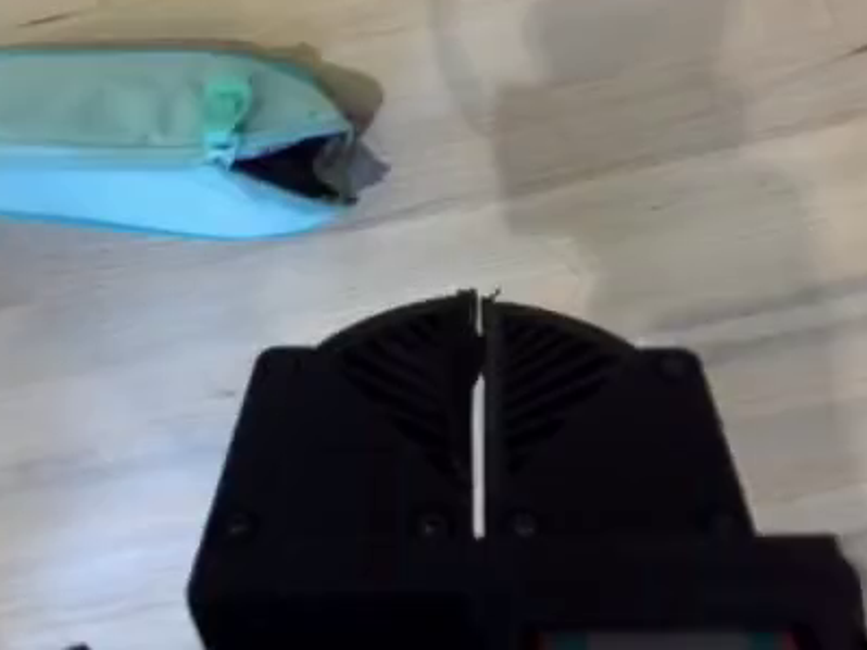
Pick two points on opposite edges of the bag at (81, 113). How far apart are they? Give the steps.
Physical size ≈ 8.0 cm
Opposite edges: (81, 46), (81, 225)
Size in the image = 225 - 46 = 179 px
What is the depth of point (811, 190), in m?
0.391
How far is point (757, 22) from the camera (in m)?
0.369
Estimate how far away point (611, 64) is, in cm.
37.8
